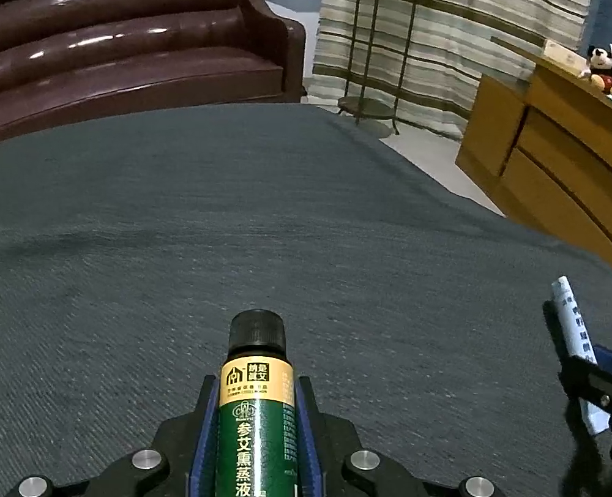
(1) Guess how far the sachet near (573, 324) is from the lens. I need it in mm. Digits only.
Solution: 171
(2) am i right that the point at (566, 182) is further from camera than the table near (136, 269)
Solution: yes
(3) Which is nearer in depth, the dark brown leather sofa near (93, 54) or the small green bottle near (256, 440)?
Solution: small green bottle
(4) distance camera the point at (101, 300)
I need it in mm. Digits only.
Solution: 160
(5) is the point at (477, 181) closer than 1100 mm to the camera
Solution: no
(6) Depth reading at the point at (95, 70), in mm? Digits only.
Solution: 1369
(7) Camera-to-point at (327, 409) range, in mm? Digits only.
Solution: 138
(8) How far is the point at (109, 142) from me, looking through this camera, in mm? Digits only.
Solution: 317
